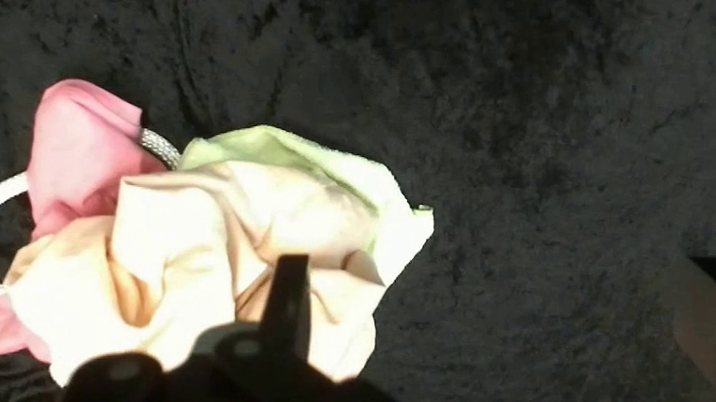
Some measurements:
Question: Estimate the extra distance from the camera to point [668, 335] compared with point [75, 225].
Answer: ~20.8 cm.

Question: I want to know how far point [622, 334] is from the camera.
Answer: ~65.7 cm.

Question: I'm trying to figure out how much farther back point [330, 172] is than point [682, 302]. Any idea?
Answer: ~37.2 cm.

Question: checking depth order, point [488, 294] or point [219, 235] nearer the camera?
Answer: Point [219, 235].

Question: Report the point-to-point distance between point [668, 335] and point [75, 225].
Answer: ~54.0 cm.

